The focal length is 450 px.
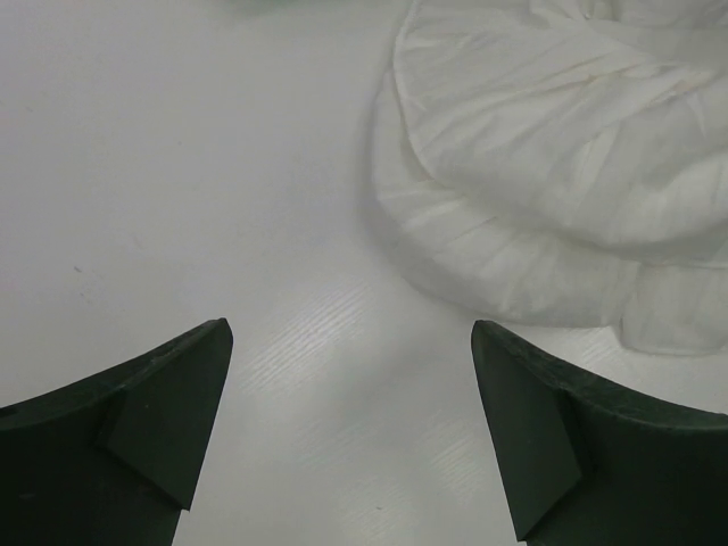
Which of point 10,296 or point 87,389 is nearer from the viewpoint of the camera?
point 87,389

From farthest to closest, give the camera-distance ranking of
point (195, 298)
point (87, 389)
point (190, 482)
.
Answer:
point (195, 298) → point (190, 482) → point (87, 389)

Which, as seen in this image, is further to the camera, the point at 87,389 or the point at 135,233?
the point at 135,233

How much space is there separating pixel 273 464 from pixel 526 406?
0.294m

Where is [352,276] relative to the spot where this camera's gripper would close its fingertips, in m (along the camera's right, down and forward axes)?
(-0.007, -0.018, 0.216)

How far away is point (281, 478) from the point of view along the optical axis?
0.347 metres

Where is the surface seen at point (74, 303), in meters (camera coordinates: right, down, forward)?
(-0.245, 0.020, 0.369)

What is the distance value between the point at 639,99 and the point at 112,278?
47.3 cm

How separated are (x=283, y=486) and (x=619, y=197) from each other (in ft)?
1.165

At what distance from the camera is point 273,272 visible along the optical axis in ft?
1.207

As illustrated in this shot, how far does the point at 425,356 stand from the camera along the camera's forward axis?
355 millimetres

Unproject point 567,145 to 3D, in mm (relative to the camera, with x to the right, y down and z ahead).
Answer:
(169, -114, 373)

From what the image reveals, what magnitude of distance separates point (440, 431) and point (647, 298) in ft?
0.650

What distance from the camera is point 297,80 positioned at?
39.1 cm

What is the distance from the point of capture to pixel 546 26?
1.273ft

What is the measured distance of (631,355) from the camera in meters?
0.351

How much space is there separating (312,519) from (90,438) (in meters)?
0.310

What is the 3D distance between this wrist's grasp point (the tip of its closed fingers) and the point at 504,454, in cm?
6.1

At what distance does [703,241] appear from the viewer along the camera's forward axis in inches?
12.76

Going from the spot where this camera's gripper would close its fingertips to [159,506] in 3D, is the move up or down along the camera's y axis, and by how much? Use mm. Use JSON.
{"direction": "down", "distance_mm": 36}

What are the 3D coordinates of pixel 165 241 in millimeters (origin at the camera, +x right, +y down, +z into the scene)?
(-170, -32, 374)

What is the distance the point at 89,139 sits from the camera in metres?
0.388

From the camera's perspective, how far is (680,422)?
6.2 cm

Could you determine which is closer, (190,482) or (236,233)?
(190,482)

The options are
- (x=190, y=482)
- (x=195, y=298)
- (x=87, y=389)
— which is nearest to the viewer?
(x=87, y=389)

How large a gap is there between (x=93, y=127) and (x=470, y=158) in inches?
13.03

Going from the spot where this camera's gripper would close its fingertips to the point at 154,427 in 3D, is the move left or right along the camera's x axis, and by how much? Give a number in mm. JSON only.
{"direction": "left", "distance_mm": 42}
